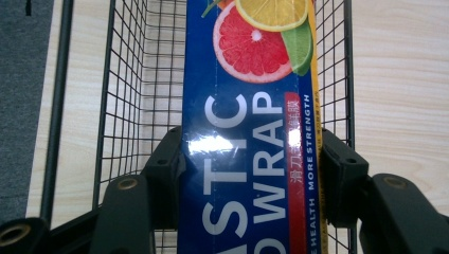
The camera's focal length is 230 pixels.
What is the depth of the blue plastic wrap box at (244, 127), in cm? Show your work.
Physical size ≈ 4.2 cm
Edges: (182, 127), (320, 127)
Size in the image = 320 − 182 = 138 px
Distance = focal length × physical size ÷ size in the image = 230 × 4.2 ÷ 138 = 7.0 cm
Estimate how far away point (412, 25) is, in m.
0.240
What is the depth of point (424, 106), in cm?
23.4
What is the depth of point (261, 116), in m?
0.069
